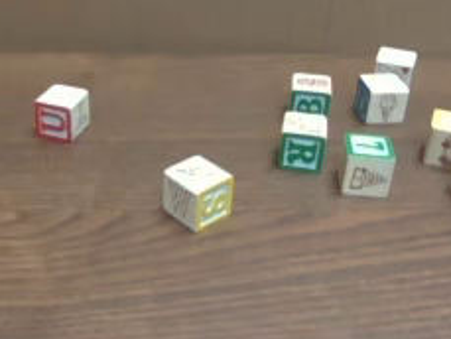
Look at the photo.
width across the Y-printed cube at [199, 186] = 5 centimeters
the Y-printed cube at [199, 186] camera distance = 38 centimeters
